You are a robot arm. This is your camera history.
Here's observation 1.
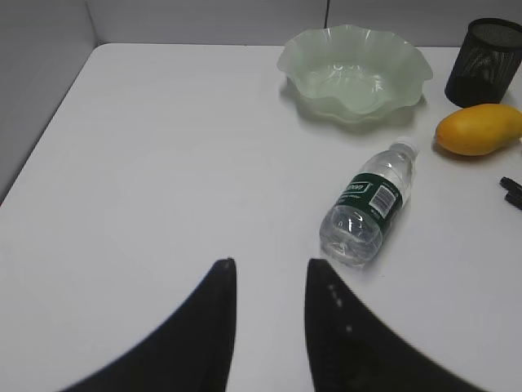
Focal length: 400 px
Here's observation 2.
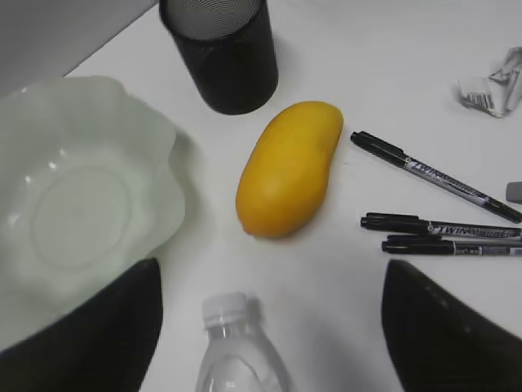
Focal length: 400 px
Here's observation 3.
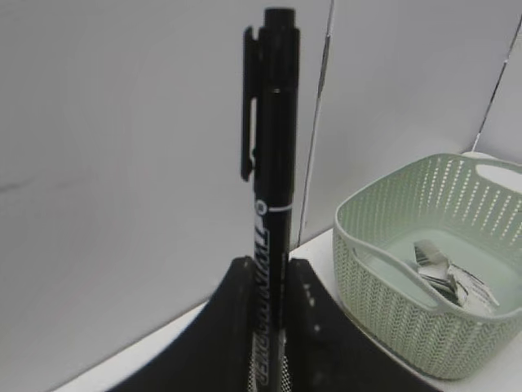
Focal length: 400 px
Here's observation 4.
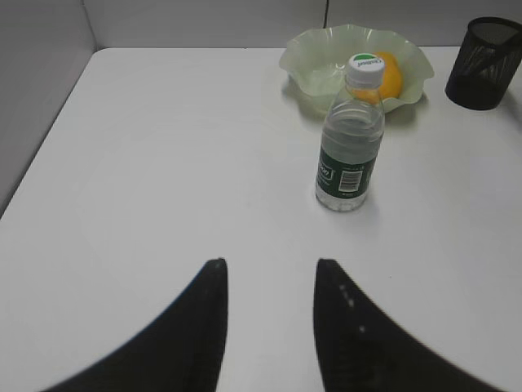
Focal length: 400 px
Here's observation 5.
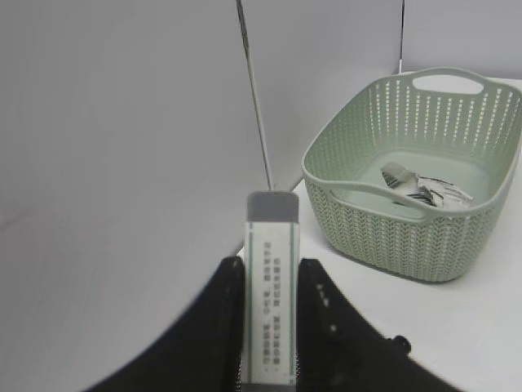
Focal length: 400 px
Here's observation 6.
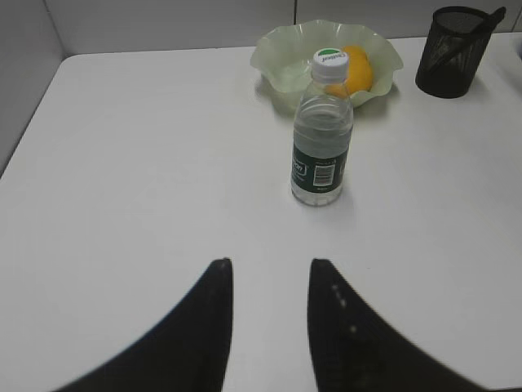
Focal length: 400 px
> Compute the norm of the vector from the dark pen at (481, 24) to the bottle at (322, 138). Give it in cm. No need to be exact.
32 centimeters
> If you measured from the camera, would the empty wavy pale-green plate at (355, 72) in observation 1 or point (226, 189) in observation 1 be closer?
point (226, 189) in observation 1
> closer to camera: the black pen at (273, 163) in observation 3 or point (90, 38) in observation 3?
the black pen at (273, 163) in observation 3
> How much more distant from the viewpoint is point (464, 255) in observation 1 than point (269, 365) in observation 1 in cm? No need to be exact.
8 centimeters
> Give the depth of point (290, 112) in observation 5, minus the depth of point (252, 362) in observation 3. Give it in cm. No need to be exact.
33 centimeters
